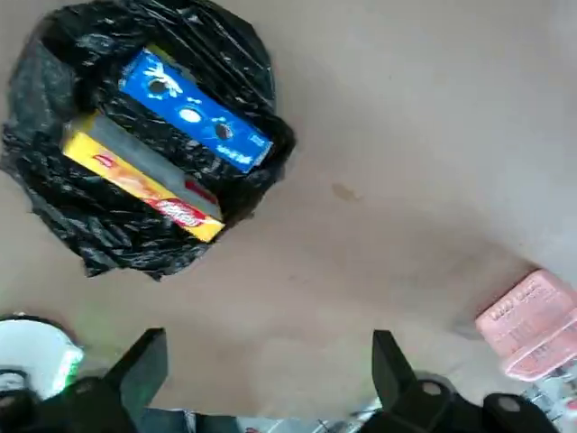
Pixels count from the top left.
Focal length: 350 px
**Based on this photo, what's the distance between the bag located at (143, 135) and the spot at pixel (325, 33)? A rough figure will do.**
27 cm

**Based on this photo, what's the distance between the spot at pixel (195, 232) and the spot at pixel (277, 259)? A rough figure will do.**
23 cm

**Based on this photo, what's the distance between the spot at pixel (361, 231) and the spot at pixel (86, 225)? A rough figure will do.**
46 cm

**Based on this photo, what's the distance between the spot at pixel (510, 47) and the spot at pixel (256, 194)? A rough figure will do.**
44 cm

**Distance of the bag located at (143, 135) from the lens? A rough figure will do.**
46 cm

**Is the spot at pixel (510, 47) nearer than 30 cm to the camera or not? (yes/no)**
no

